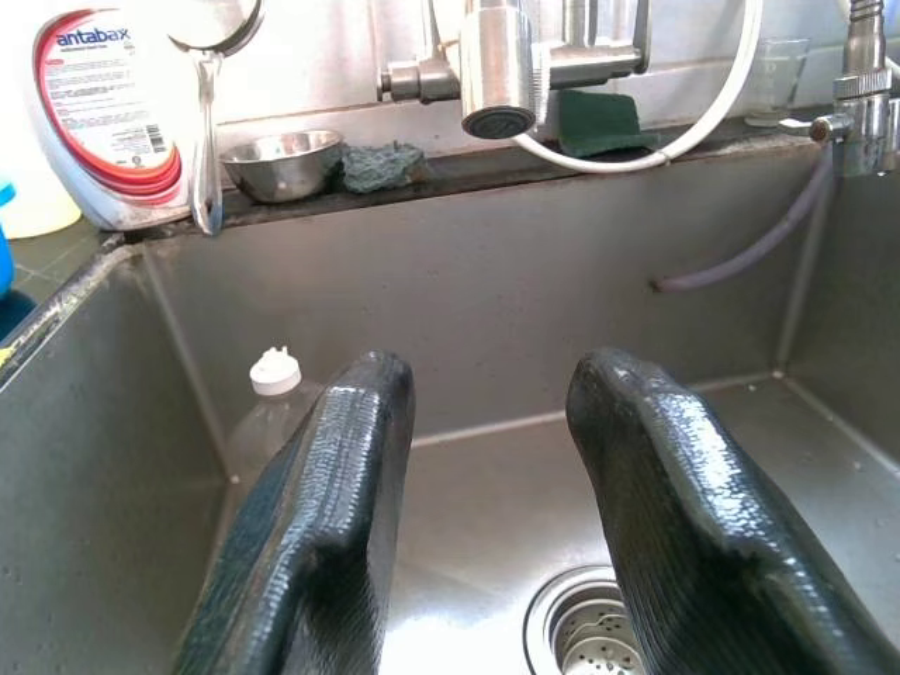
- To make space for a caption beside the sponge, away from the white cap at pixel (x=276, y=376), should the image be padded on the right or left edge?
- right
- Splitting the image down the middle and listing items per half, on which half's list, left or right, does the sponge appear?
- right
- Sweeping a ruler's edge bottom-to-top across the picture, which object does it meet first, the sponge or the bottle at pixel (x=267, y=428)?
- the bottle
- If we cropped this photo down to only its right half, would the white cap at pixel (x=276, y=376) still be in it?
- no
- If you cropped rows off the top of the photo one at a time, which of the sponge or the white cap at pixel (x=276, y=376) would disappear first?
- the sponge
